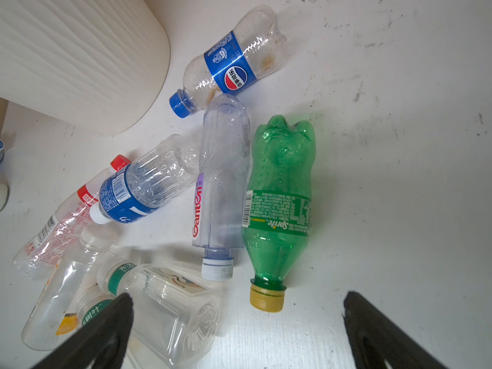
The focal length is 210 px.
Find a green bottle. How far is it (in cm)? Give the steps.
Location: (279, 194)
Opposite edges: (244, 210), (309, 217)
Apparent size = sqrt((309 - 244)^2 + (217 - 210)^2) = 65 px
True size: about 5.5 cm
Depth = focal length * true size / apparent size = 210 * 5.5 / 65 = 17.8 cm
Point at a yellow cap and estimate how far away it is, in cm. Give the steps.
Location: (266, 299)
Opposite edges: (250, 295), (283, 302)
Apparent size = sqrt((283 - 250)^2 + (302 - 295)^2) = 34 px
True size: about 2.8 cm
Depth = focal length * true size / apparent size = 210 * 2.8 / 34 = 17.3 cm
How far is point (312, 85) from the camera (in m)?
0.244
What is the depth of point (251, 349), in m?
0.213
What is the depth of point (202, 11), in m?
0.347
